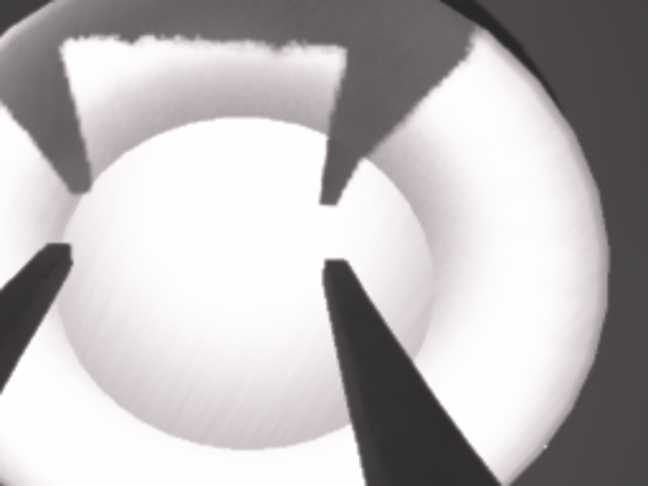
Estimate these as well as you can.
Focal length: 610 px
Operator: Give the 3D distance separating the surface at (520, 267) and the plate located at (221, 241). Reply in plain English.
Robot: roughly 8.9 cm
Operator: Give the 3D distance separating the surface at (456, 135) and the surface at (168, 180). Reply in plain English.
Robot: roughly 8.3 cm
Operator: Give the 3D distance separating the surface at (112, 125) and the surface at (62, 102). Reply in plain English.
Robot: roughly 1.5 cm
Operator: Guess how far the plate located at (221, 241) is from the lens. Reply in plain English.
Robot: Around 18.7 cm.
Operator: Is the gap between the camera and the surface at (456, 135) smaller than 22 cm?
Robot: Yep
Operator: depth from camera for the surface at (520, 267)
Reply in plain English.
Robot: Somewhere near 19.2 cm.
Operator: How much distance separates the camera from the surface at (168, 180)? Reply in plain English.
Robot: Approximately 17.6 cm.
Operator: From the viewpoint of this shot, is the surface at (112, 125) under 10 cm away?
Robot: Nope
